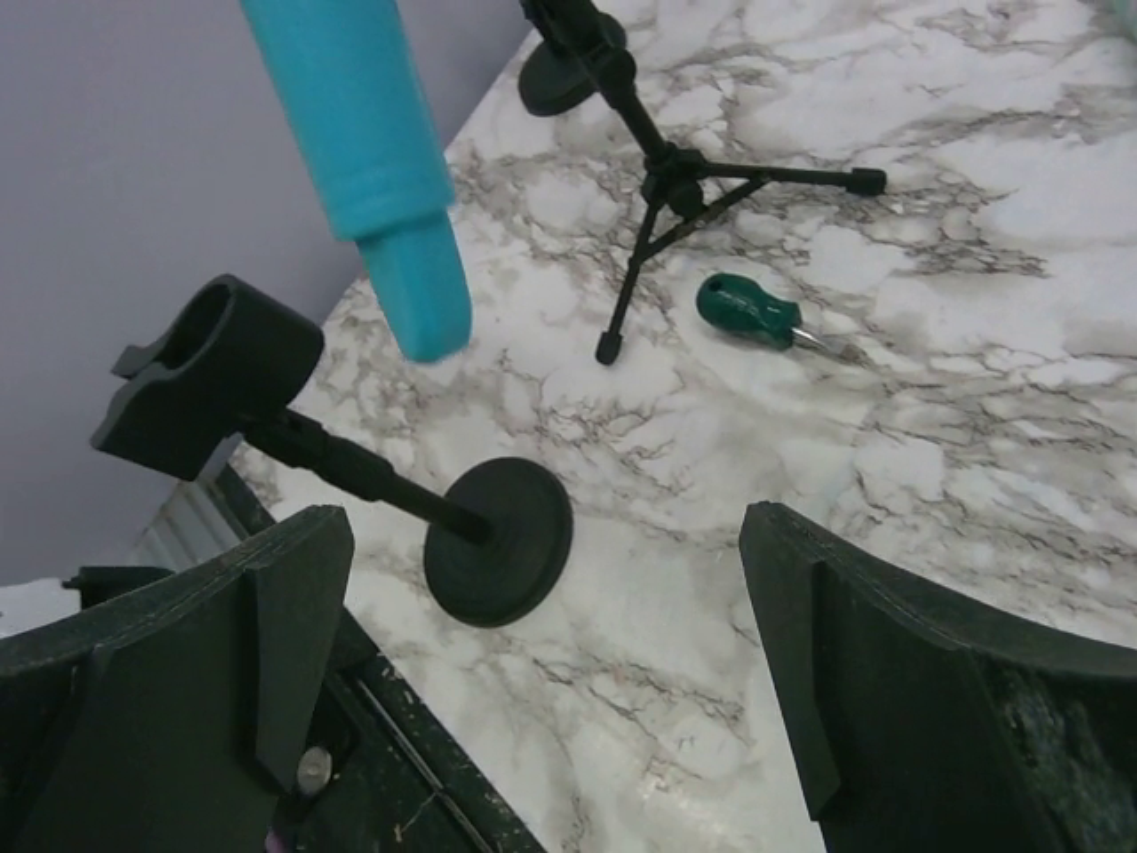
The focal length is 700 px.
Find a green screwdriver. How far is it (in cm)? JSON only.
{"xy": [755, 310], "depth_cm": 38.8}
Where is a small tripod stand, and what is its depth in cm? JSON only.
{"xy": [667, 180], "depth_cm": 41.7}
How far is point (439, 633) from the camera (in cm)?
44.5
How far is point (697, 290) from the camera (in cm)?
45.2
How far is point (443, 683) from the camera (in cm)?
42.7
